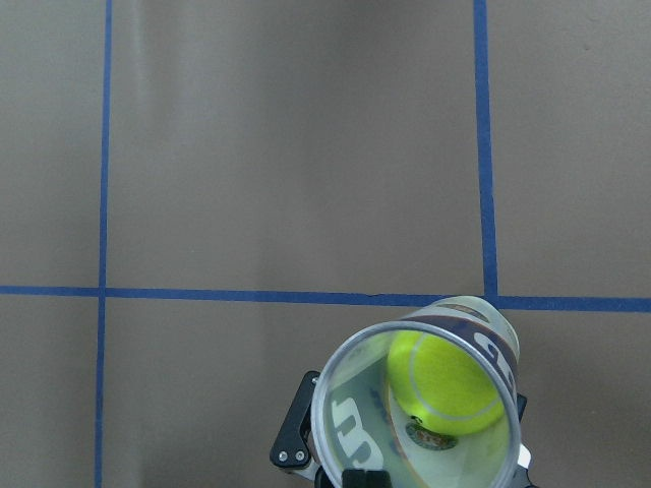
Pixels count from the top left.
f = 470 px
Taking the spot at pixel (353, 459) as the reference, the spot at pixel (193, 361) is farther away by 25.9 cm.
Taking the spot at pixel (550, 392) as the reference, the spot at pixel (60, 405) is farther away by 18.5 cm.
Taking the spot at pixel (614, 69) as the reference, the spot at pixel (117, 453) is farther away by 15.6 cm.
